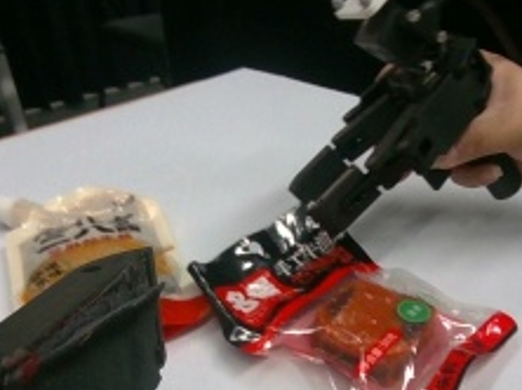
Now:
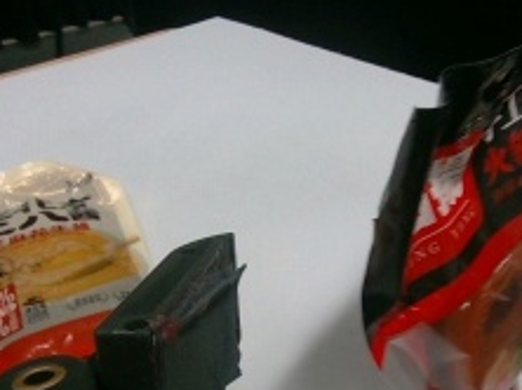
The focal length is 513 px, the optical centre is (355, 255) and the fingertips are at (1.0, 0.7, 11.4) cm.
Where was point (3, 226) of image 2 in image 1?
[60, 237]
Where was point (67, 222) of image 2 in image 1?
[113, 233]
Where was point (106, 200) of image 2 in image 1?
[146, 217]
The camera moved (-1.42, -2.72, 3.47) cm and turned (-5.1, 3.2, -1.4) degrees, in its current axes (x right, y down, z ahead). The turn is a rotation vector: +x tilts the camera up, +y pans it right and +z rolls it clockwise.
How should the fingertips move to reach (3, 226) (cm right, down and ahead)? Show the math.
In image 1: (60, 237)
Lens distortion: small
With the camera's turn undone = (60, 237) rotated by (5.1, -3.2, 1.4) degrees = (19, 182)
Shift in y = 182 - 226 = -44 px
Pixels from centre = 182 - 255 = -73 px
Depth = (focal length · move down - pixels from centre · move ahead) / shift = (513 · (-2.72) - (-73) · 3.47) / (-44) = (-1395.36 - (-253.31)) / (-44) = -1142.05 / (-44) = 26.0 cm
Right of the camera ≈ -18.0 cm
Down from the camera ≈ -1.5 cm
Offset = (right, down, depth) - fingertips = (-18.0, -1.5, 26.0) - (1.0, 0.7, 11.4) = (-19.0, -2.2, 14.6) cm
Would closing now pinch that exact spot? no
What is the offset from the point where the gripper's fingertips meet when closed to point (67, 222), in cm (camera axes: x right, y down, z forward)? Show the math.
In image 1: (113, 233)
Lens distortion: small
With the camera's turn undone = (113, 233) rotated by (5.1, -3.2, 1.4) degrees = (76, 179)
Shift in y = 179 - 222 = -43 px
Pixels from centre = 179 - 255 = -76 px
Depth = (focal length · move down - pixels from centre · move ahead) / shift = (513 · (-2.72) - (-76) · 3.47) / (-43) = (-1395.36 - (-263.72)) / (-43) = -1131.64 / (-43) = 26.3 cm
Right of the camera = (x - centre x) · depth / focal length = (67 - 355) · 26.3 / 513 = -14.8 cm
Down from the camera = (y - centre y) · depth / focal length = (222 - 255) · 26.3 / 513 = -1.7 cm
Offset = (right, down, depth) - fingertips = (-14.8, -1.7, 26.3) - (1.0, 0.7, 11.4) = (-15.8, -2.4, 14.9) cm
Would closing now pinch that exact spot? no
